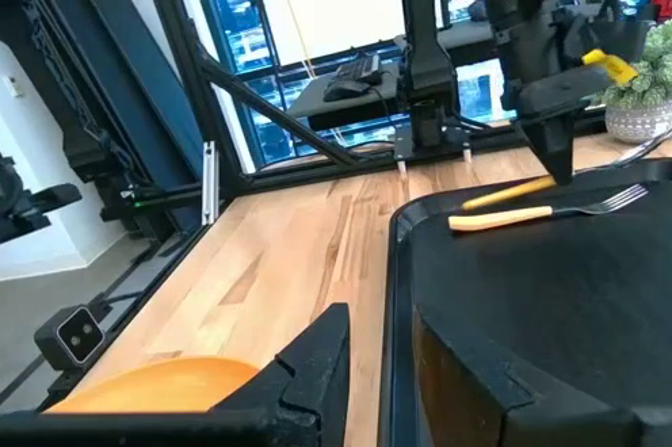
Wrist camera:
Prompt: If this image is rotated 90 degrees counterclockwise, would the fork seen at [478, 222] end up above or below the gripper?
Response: Above

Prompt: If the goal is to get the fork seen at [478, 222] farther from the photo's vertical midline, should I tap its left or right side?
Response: Left

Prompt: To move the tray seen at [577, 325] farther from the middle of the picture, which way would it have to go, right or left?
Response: Right

